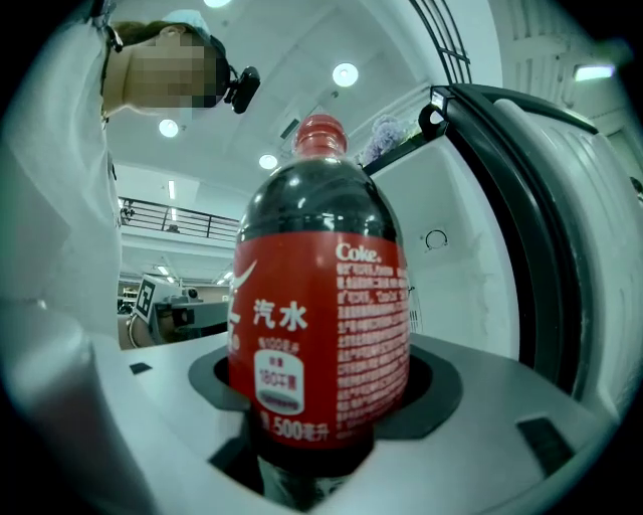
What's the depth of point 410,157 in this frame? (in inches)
Estimated at 5.9 in.
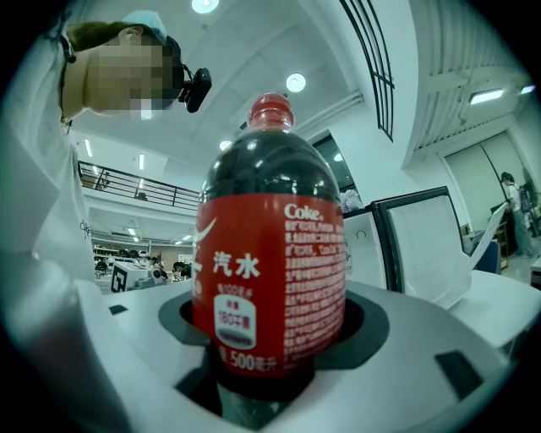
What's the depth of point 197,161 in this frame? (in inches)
Estimated at 169.4 in.
